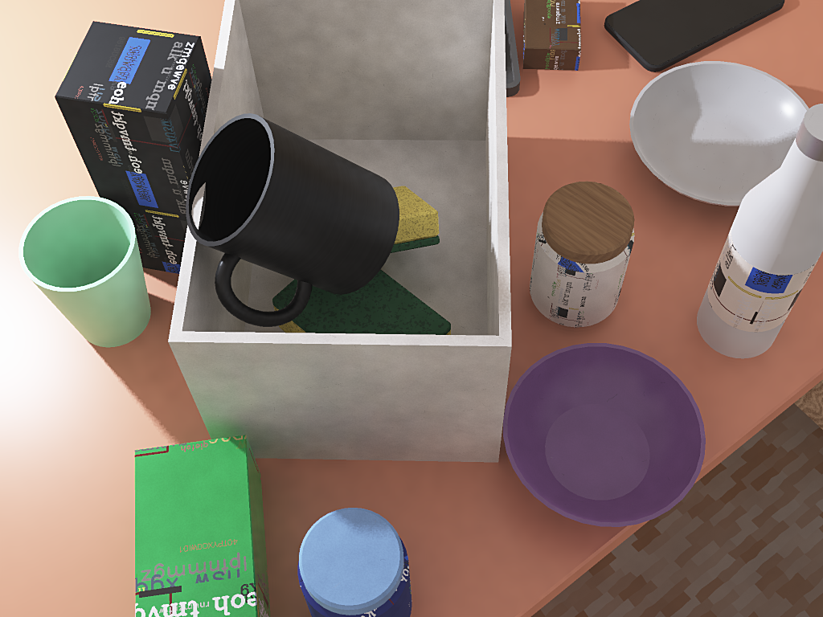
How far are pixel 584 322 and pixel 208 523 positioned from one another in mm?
316

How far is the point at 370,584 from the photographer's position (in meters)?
0.618

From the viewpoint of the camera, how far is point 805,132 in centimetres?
62.3

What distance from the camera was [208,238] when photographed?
66.9 centimetres

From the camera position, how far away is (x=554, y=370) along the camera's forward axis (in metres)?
0.772

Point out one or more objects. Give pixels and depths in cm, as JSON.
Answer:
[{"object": "jar", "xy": [354, 566], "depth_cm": 62.4}, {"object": "bowl", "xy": [714, 128], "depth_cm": 91.5}]

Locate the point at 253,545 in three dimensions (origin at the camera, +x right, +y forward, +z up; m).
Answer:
(-0.098, 0.672, -0.148)

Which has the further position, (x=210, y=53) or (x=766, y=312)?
(x=210, y=53)

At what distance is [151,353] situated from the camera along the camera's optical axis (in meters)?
0.820

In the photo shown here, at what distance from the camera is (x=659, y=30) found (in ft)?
3.183

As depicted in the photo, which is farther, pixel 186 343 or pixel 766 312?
pixel 766 312

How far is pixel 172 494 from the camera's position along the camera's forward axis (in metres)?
0.688

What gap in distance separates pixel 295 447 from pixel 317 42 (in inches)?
12.16

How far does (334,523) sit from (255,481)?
0.350 ft

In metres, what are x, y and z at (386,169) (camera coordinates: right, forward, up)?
(-0.021, 0.902, 0.116)

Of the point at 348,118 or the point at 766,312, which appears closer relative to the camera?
the point at 766,312

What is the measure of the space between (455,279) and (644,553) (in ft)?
2.548

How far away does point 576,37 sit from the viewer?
0.943 meters
